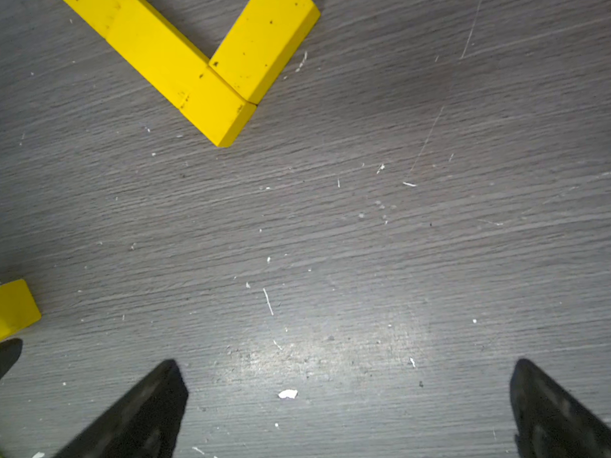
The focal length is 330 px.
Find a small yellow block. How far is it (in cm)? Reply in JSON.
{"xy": [274, 24], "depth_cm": 17.7}
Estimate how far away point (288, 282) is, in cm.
20.5
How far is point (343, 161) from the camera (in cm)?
19.2
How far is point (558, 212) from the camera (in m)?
0.174
